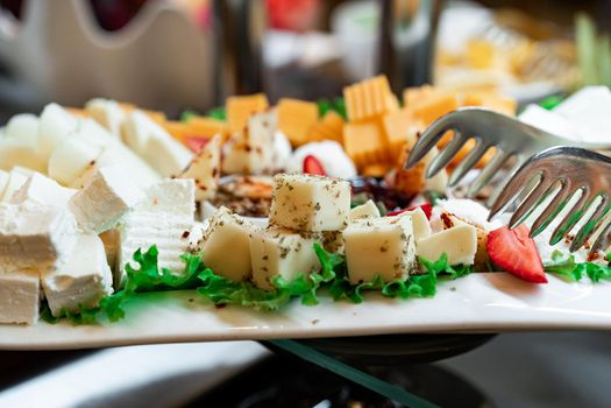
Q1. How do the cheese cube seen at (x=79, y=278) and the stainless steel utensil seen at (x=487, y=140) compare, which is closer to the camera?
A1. The cheese cube.

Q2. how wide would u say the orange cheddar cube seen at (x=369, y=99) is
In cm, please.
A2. 2.4 cm.

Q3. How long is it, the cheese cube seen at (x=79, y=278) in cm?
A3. 3.0 cm.

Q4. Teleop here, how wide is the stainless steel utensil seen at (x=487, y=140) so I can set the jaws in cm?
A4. 3.9 cm.

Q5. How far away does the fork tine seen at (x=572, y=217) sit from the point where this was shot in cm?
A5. 43.9 cm.

